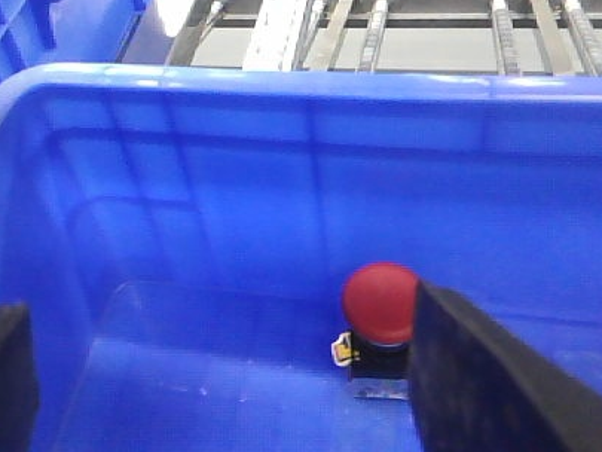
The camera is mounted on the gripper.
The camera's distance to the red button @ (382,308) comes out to 309 millimetres.
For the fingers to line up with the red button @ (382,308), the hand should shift 72 millimetres to the right.
